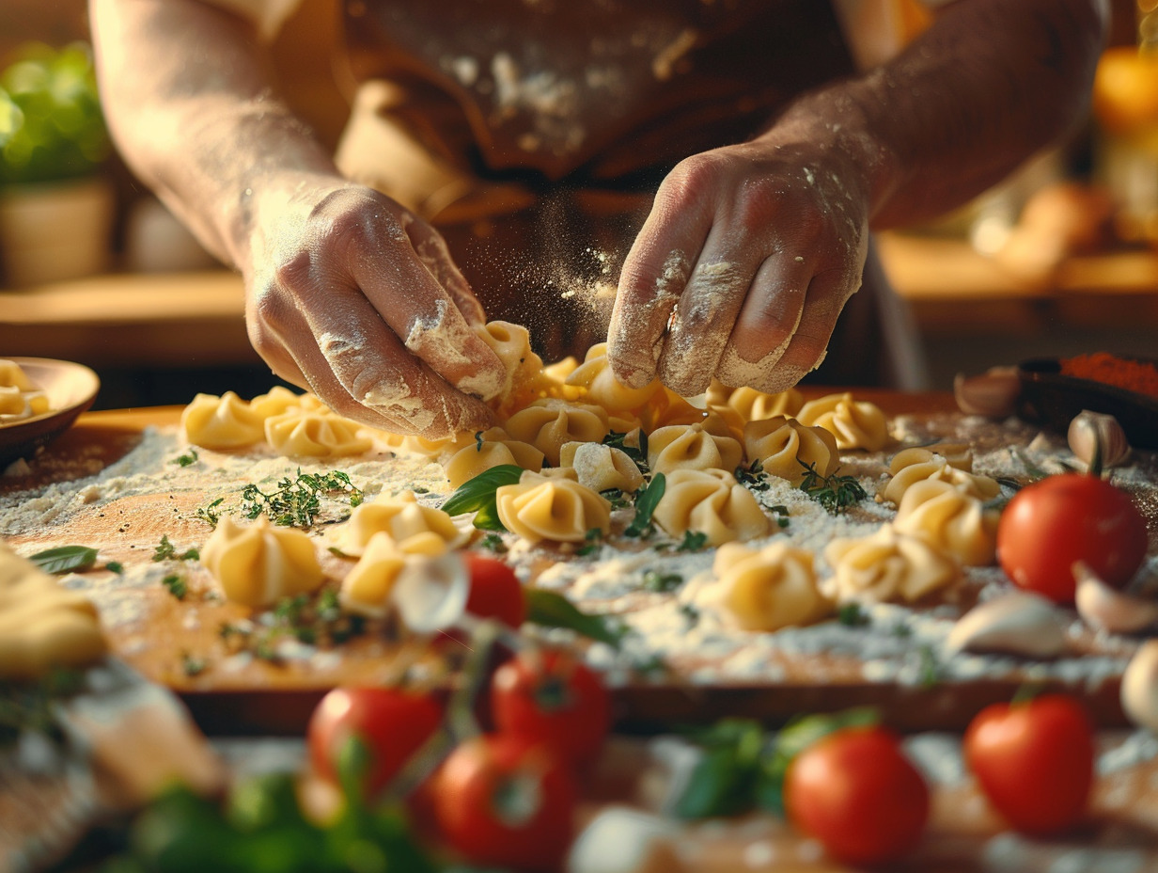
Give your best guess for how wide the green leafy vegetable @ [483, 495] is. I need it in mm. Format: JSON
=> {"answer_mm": 21}
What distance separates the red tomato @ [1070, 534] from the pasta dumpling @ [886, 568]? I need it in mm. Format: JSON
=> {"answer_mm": 53}
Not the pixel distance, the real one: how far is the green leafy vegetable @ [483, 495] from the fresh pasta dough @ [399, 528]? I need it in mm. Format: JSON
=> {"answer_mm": 42}
